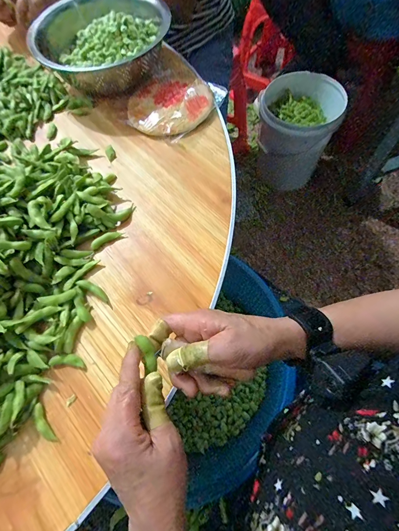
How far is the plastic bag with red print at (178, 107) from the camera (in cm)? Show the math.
Edges: (127, 104), (216, 106)
Real size ≈ 15.4 cm
Apparent size = √((216 - 127)² + (106 - 104)²) = 89 px
Focal length ≈ 280 px
Depth = focal length · real size / apparent size = 280 · 15.4 / 89 = 48.4 cm
